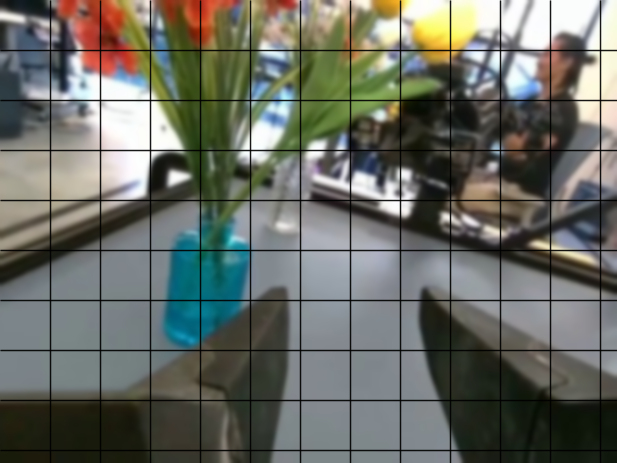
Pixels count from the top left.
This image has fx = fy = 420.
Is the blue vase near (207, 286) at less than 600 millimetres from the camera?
Yes
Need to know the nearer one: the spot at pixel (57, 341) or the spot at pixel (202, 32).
The spot at pixel (202, 32)
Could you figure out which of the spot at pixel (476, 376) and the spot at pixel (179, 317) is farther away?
The spot at pixel (179, 317)
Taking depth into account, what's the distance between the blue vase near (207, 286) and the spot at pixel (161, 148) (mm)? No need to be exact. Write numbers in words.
Three thousand six hundred sixty-eight millimetres
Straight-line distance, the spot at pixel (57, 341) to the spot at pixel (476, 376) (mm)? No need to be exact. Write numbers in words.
Three hundred thirty-three millimetres
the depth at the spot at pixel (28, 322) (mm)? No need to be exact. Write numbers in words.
Three hundred twenty-nine millimetres
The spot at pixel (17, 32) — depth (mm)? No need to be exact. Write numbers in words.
Three thousand one hundred seventy-seven millimetres
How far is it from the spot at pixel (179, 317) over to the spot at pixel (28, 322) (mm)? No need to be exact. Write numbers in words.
One hundred sixteen millimetres
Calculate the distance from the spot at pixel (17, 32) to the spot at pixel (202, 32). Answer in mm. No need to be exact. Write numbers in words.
Three thousand nine hundred eleven millimetres
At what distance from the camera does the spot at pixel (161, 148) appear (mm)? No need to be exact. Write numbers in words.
Three thousand seven hundred two millimetres
